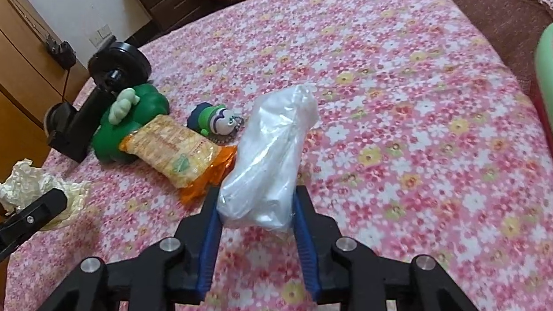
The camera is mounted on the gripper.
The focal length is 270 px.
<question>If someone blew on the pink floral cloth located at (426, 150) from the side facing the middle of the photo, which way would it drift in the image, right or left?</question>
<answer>right</answer>
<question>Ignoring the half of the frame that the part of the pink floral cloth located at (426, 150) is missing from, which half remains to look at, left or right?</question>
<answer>right</answer>
